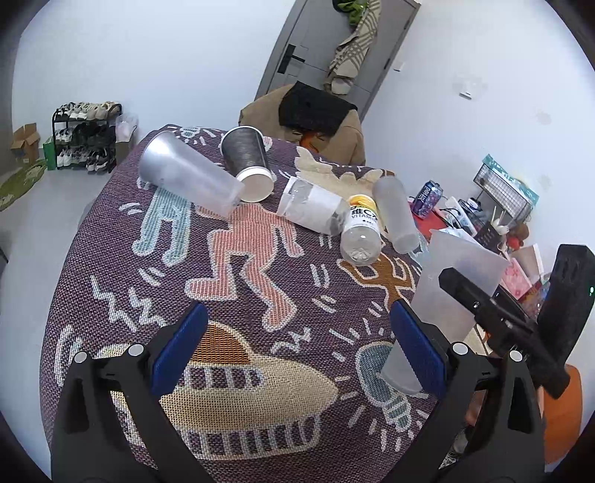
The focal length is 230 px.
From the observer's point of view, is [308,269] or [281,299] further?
[308,269]

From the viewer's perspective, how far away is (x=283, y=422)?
0.504ft

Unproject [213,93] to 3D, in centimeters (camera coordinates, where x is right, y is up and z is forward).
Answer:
(-59.4, 102.7, 130.1)

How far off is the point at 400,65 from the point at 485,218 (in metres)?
1.372

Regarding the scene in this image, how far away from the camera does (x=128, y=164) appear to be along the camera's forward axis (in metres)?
0.290

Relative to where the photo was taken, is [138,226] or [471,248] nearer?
[471,248]

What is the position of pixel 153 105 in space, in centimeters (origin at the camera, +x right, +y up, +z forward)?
(-104.9, 96.5, 120.9)

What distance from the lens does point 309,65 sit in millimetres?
1289

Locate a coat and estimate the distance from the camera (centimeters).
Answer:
(312,119), 89.5 centimeters

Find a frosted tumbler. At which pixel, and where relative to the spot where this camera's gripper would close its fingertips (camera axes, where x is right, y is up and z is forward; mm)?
(396, 213), offset (201, 85, 303)

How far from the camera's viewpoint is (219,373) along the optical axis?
16.9 cm

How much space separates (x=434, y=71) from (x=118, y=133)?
86.07 inches

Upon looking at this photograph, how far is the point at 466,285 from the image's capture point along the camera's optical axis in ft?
0.434

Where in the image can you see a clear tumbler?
(186, 174)

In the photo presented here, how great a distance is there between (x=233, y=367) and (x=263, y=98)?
105.1cm

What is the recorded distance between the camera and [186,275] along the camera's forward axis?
0.227m

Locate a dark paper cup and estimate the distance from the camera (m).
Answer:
(247, 159), 0.335 m

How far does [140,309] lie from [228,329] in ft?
0.305

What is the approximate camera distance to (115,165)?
4.163 feet

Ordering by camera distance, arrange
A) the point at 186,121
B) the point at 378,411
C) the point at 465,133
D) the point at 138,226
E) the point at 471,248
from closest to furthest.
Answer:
1. the point at 471,248
2. the point at 378,411
3. the point at 138,226
4. the point at 465,133
5. the point at 186,121

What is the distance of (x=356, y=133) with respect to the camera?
2.823 ft
